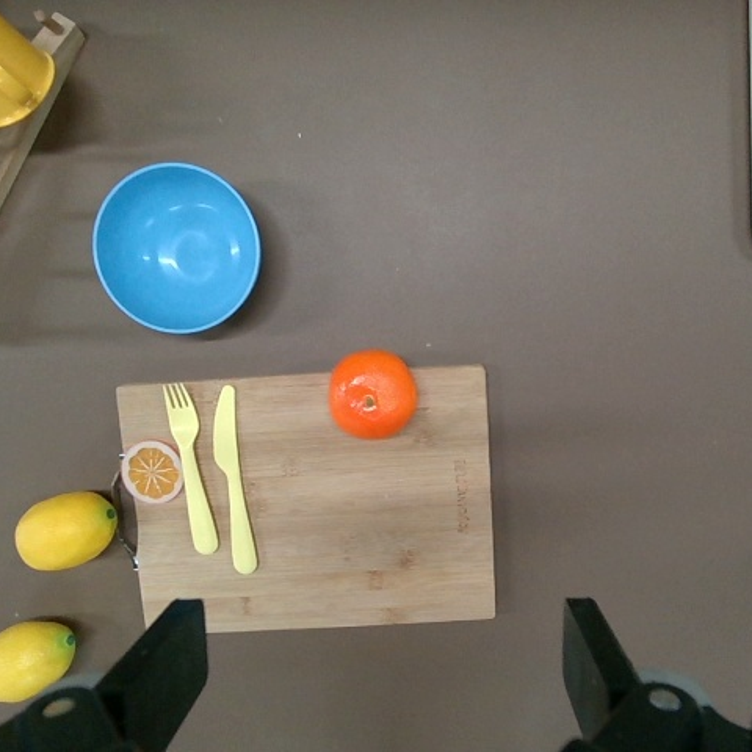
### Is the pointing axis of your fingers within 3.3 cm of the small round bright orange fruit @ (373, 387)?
Nope

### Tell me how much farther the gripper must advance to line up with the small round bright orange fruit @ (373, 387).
32.3 cm

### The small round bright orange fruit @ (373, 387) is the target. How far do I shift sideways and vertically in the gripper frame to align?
3.1 cm to the left / 3.0 cm up

